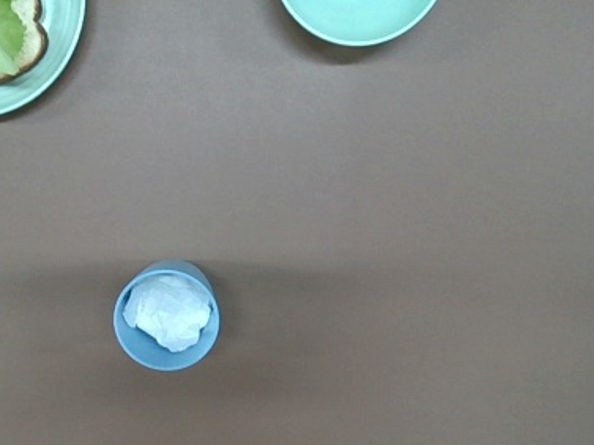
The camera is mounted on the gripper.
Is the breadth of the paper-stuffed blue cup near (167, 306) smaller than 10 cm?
Yep
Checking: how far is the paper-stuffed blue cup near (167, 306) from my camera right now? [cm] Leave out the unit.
49.3
